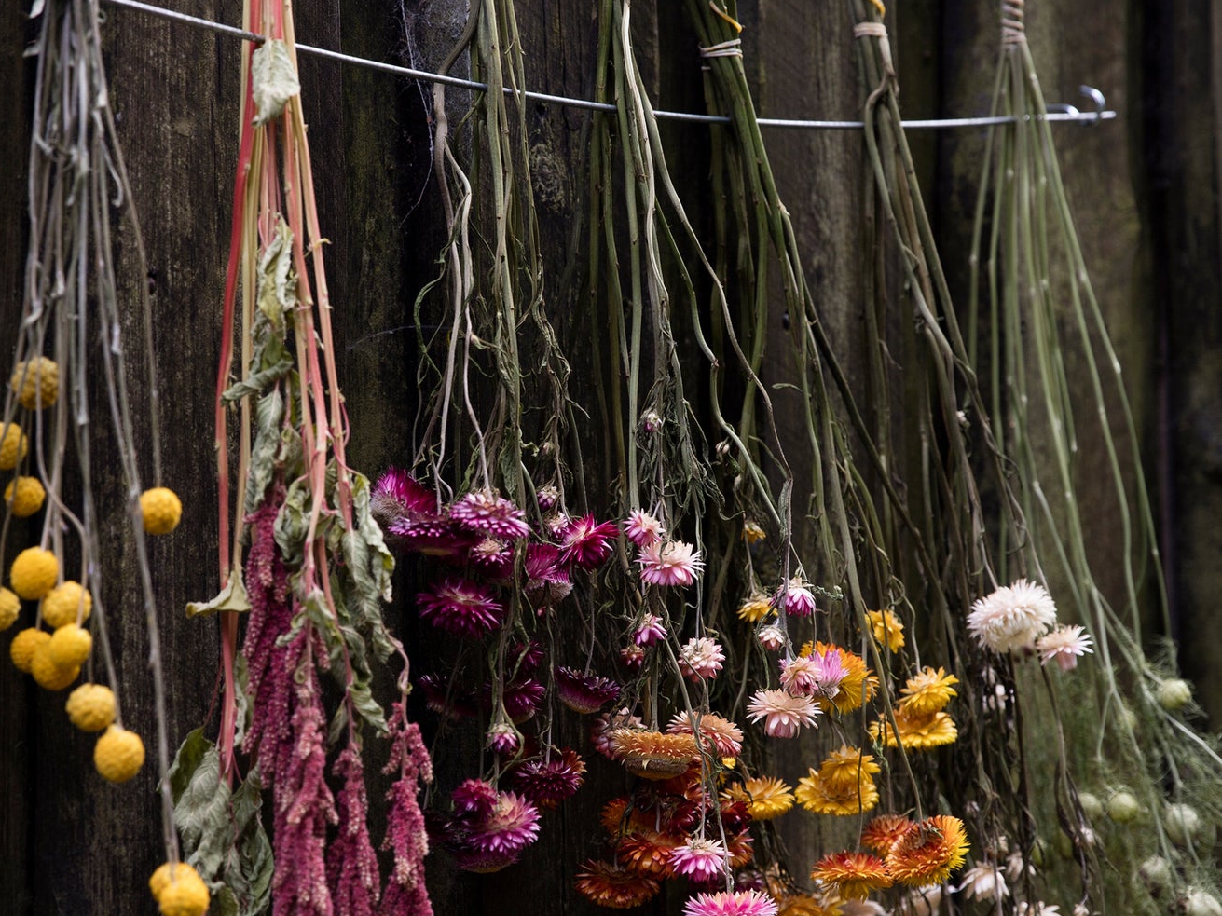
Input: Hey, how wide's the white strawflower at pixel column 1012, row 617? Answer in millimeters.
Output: 46
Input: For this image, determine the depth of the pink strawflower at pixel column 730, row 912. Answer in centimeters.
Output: 109.3
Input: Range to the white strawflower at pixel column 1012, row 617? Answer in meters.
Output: 1.186
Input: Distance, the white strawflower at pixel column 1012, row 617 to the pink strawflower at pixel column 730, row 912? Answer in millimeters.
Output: 230
